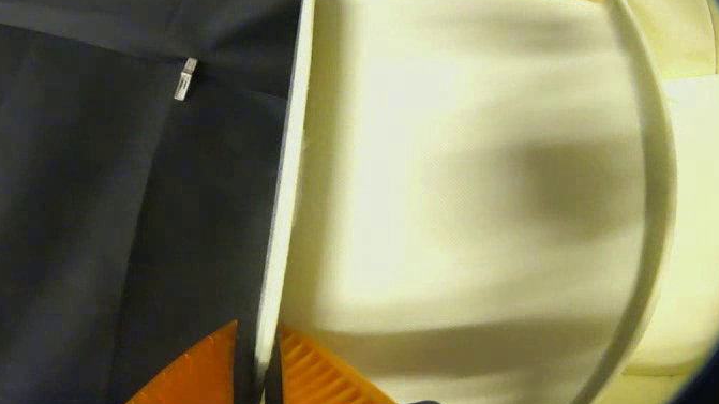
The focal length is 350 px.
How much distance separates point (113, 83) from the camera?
559 mm

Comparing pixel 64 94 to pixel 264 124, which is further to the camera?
pixel 264 124

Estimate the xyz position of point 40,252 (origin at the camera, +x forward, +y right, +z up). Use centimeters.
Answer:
(44.8, -57.8, -12.5)

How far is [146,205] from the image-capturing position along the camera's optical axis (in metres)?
0.598

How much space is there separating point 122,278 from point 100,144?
0.315 m

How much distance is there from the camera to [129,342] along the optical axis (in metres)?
0.549

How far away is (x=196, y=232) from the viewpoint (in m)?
0.658

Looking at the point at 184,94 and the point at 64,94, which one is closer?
the point at 64,94

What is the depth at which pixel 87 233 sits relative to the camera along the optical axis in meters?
0.516

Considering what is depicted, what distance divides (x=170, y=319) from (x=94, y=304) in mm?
163

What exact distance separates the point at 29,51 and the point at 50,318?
66.0 centimetres

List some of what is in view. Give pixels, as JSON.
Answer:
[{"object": "cream storage box lid", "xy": [290, 147]}]

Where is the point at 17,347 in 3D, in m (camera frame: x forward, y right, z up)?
(0.383, -0.630, -0.364)

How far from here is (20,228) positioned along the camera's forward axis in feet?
1.388

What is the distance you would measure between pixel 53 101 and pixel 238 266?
0.571 m

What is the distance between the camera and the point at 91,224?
0.523 meters

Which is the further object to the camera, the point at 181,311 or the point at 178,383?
the point at 181,311

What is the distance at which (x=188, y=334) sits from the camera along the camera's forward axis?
0.629 m
